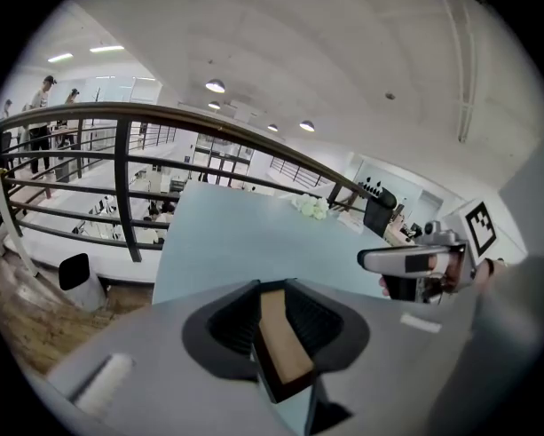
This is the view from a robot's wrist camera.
Q: Estimate depth: pixel (358, 103). Report lengths in millimetres. A rough figure will do. Number only.
A: 2393
Q: Along the viewing direction, how far away is pixel (304, 257) (millimetres)? A rough figure will do. Number only.
A: 314
Q: please estimate depth for pixel (178, 279)
Report lengths in millimetres. A rough figure will do. Number only.
A: 158
Q: How far into the scene is pixel (224, 263), counting from the camera (millimetres)? A rough figure will do. Number only.
A: 218
Q: What depth would a depth sensor at the camera report for pixel (362, 190) (millimetres)? A rough figure will do. Number only.
A: 1116
Q: So is pixel (324, 158) further from the camera than 8700 millimetres, would you say? Write 1 for yes and 0 for no.
A: 0
